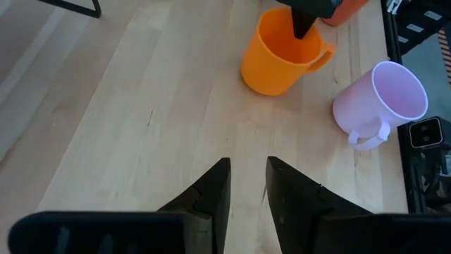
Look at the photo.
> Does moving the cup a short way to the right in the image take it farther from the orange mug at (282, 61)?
yes
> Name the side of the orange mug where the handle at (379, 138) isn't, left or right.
left
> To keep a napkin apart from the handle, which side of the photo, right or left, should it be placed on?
left
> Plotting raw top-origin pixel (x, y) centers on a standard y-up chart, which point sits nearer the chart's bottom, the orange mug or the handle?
the orange mug
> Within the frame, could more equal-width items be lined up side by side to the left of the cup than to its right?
yes
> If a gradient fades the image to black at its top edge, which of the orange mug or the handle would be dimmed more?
the orange mug
